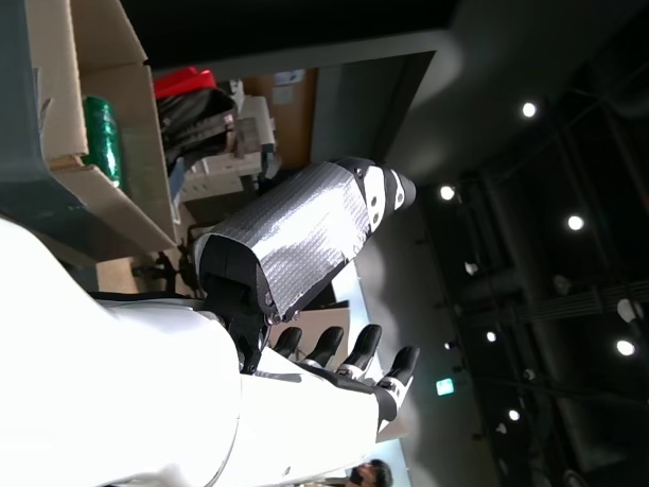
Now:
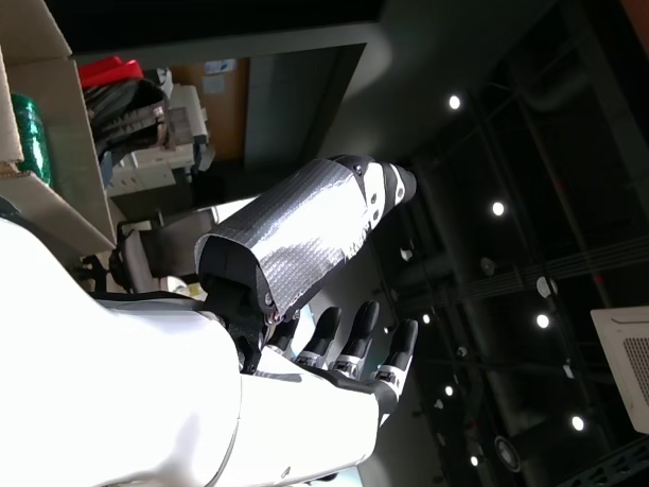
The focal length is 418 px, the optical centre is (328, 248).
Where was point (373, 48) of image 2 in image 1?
[443, 55]
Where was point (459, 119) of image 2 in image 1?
[534, 127]
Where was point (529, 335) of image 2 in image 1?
[609, 363]
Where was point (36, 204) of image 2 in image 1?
[100, 198]
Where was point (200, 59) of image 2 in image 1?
[271, 71]
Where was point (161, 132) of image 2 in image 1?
[230, 139]
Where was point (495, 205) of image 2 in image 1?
[572, 219]
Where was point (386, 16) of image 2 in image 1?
[457, 22]
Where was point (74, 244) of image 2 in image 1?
[138, 241]
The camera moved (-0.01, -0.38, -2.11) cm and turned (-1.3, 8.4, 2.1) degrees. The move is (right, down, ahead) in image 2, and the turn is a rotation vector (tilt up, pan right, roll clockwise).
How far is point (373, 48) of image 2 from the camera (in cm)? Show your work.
Match in image 1: (443, 55)
Lens distortion: small
Without the rotation = (443, 55) rotated by (1.3, -8.4, -2.1) degrees = (373, 46)
Disparity in y = 46 − 48 = -2 px, too small to triangulate
Depth by eye ≈ 283.7 cm
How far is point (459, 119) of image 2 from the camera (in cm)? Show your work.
Match in image 1: (534, 127)
Lens distortion: small
Without the rotation = (534, 127) rotated by (1.3, -8.4, -2.1) degrees = (459, 118)
Disparity in y = 118 − 119 = -1 px, too small to triangulate
Depth by eye ≈ 401.0 cm
